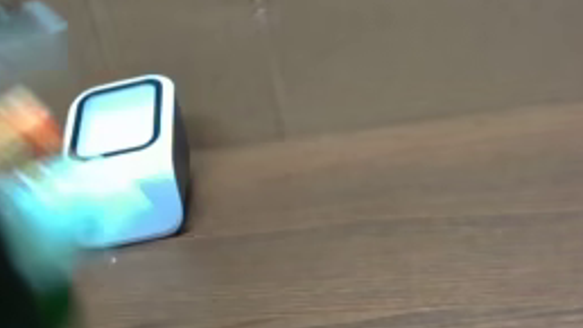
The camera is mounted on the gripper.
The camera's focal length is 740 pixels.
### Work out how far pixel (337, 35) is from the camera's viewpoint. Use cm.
approximately 60.7 cm

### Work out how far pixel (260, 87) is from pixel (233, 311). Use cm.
approximately 25.7 cm

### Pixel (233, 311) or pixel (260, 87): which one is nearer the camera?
pixel (233, 311)

